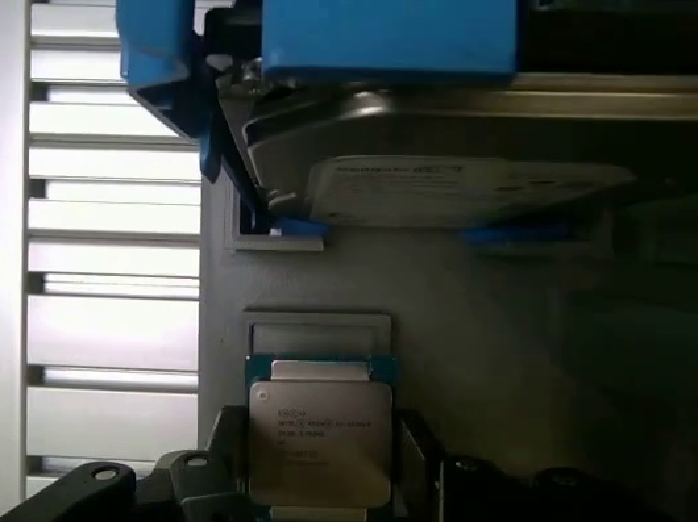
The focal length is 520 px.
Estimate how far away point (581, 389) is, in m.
0.20
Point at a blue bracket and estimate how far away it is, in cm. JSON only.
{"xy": [382, 9], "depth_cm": 5.2}
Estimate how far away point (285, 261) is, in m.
0.21
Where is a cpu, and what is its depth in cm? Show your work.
Location: (319, 435)
Edge pixels: (317, 520), (321, 360)
Span in the image = √((321 − 317)² + (520 − 360)²) = 160 px
Actual span ≈ 4.2 cm
Distance = focal length × actual span ÷ span in the image = 520 × 4.2 ÷ 160 = 13.7 cm
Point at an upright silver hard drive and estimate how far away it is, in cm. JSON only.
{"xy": [448, 179], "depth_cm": 10.2}
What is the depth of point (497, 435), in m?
0.21
